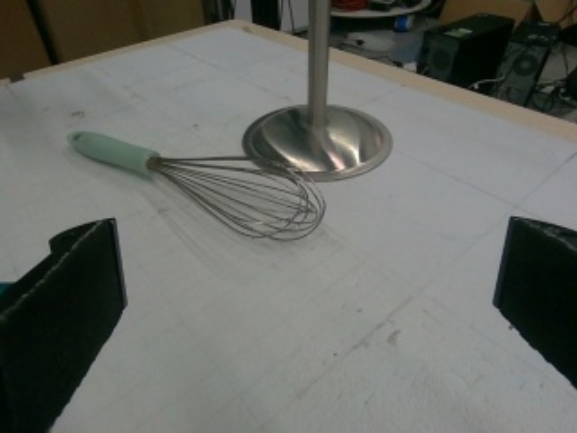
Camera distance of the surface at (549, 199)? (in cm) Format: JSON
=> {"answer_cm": 31.7}
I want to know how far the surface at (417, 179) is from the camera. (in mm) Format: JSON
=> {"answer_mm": 341}
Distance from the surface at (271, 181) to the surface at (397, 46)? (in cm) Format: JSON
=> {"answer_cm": 256.7}
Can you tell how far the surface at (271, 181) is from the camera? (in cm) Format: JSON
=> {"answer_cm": 34.4}
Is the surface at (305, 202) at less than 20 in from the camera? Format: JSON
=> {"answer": true}
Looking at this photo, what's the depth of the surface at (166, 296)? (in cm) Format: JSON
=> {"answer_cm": 24.9}
